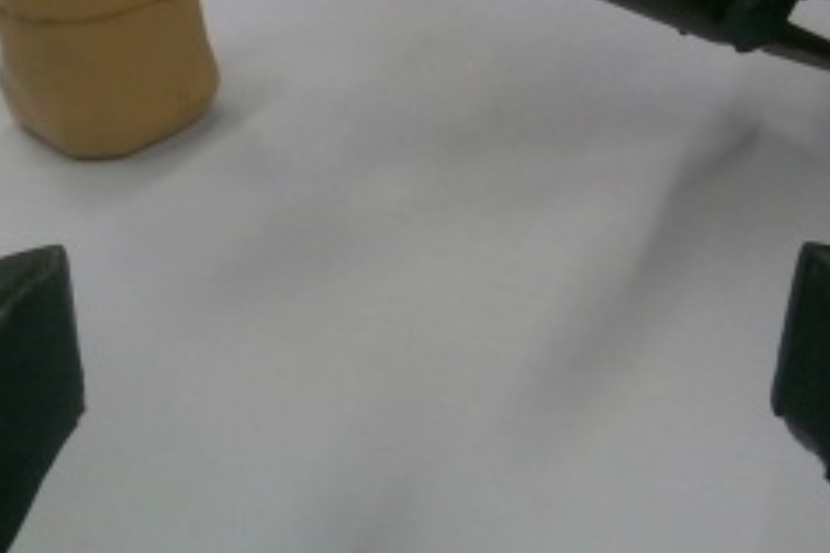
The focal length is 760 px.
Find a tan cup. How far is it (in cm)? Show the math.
Location: (106, 78)
Edges: (0, 51), (201, 7)
Apparent span = sqrt((201 - 0)^2 + (51 - 7)^2) = 206 px
True span ≈ 7.5 cm
Depth = focal length * true span / apparent span = 760 * 7.5 / 206 = 27.7 cm
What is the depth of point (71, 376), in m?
0.091
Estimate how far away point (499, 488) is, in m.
0.193
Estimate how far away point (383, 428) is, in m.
0.205
